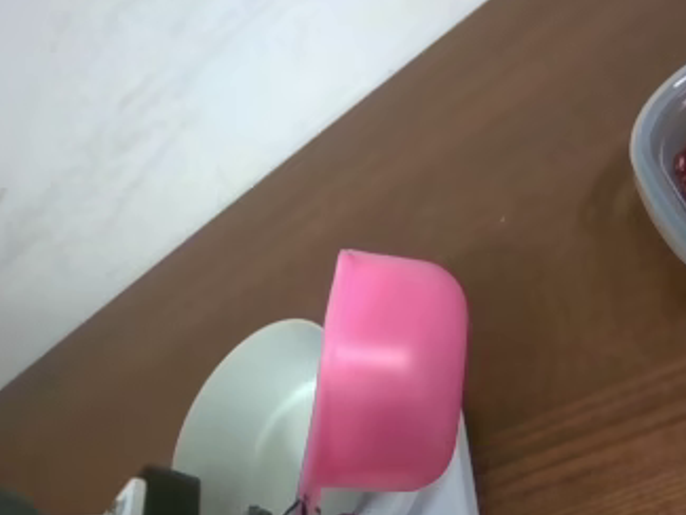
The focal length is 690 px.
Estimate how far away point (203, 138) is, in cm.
66.2
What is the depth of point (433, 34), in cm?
59.5
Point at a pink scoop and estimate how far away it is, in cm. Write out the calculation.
Pixel: (393, 351)
Edge pixels: (373, 489), (409, 260)
Size in pixels = sqrt((409 - 373)^2 + (489 - 260)^2) = 232 px
True size: about 3.7 cm
Depth = focal length * true size / size in pixels = 690 * 3.7 / 232 = 11.0 cm
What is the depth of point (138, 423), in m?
0.607
